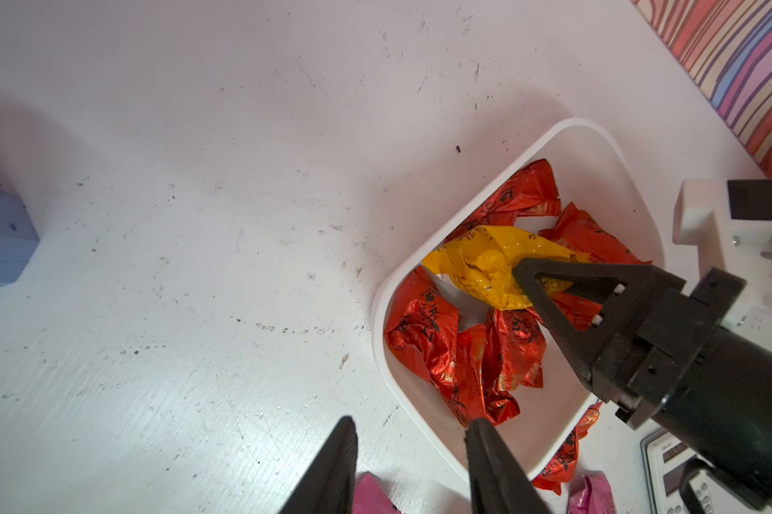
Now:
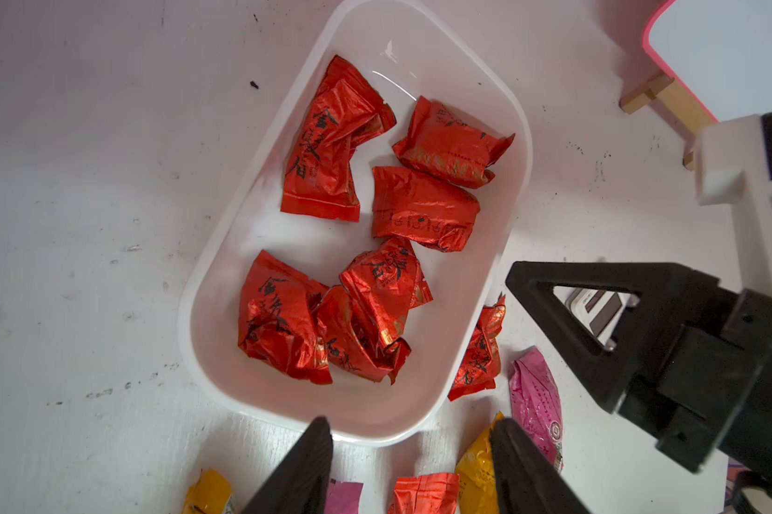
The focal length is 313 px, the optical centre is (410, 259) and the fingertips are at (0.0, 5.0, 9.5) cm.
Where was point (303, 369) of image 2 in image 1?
[434, 376]
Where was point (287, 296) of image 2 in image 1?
[443, 308]
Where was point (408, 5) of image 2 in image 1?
[605, 139]
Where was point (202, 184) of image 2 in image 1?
[398, 202]
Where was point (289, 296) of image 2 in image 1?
[445, 309]
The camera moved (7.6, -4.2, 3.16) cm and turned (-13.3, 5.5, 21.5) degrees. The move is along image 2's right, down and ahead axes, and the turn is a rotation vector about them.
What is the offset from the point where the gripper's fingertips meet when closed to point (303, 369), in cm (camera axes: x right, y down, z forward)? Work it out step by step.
In image 1: (434, 376)
Lens distortion: small
With the camera's turn undone = (434, 376) rotated by (13.3, -5.5, -21.5) degrees = (430, 289)
Shift in x = 430 - 303 = 127 px
Pixels from centre = 430 - 410 = 20 px
Depth = (focal length * move right - pixels from centre * move ahead) / shift = (313 * 7.6 - 20 * 3.16) / 127 = (2378.8 - 63.2) / 127 = 2315.6 / 127 = 18.2 cm
Right of the camera ≈ -6.3 cm
Down from the camera ≈ 6.0 cm
From the fingertips = (right, down, depth) - fingertips = (-6.3, 6.0, 18.2) - (0.0, 5.0, 9.5) = (-6.3, 1.0, 8.7) cm
Would closing now pinch that exact spot? no
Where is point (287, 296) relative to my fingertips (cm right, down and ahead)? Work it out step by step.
In image 1: (443, 308)
Lens distortion: small
With the camera's turn undone = (443, 308) rotated by (13.3, -5.5, -21.5) degrees = (415, 227)
Shift in x = 415 - 287 = 128 px
Pixels from centre = 415 - 410 = 5 px
Depth = (focal length * move right - pixels from centre * move ahead) / shift = (313 * 7.6 - 5 * 3.16) / 128 = (2378.8 - 15.8) / 128 = 2363 / 128 = 18.5 cm
Right of the camera ≈ -7.2 cm
Down from the camera ≈ 2.0 cm
From the fingertips = (right, down, depth) - fingertips = (-7.2, 2.0, 18.5) - (0.0, 5.0, 9.5) = (-7.2, -3.0, 9.0) cm
Would closing now pinch that exact spot? no
